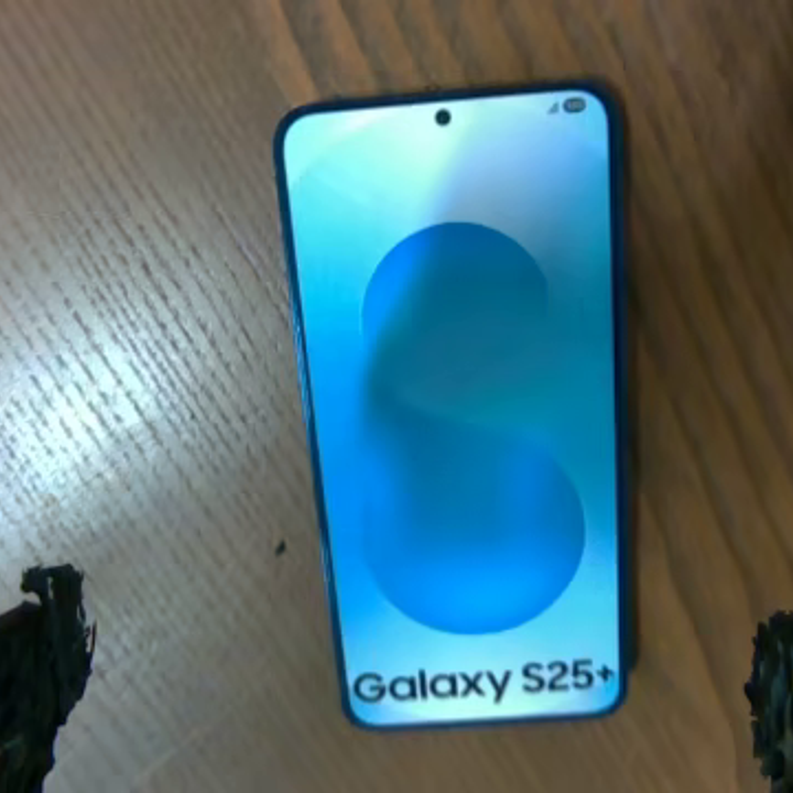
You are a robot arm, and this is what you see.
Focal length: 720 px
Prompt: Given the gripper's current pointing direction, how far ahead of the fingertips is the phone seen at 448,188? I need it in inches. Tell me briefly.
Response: Approximately 3.8 inches.

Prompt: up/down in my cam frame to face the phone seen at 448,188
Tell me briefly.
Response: The gripper should go up.

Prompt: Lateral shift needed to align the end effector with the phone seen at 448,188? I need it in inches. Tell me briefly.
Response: Approximately 0.3 inches to the right.

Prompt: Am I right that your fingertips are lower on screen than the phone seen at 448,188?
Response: Yes.

